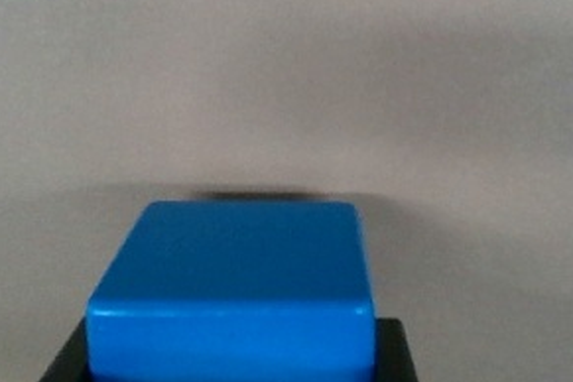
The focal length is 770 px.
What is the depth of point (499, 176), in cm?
18.6
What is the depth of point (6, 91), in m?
0.19
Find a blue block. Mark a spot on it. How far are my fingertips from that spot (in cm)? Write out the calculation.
Where the fingertips would meet: at (246, 361), depth ≈ 16.4 cm
Blue block: at (233, 308), depth ≈ 12.9 cm
Forward = object depth - fingertip depth = 12.9 - 16.4 = -3.5 cm
Right of the fingertips ≈ 0.0 cm
Down from the fingertips ≈ -2.2 cm
Straight-line distance = √(forward² + right² + down²) = √((-3.5)² + 0.0² + (-2.2)²) = 4.1 cm
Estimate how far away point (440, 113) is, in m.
0.18
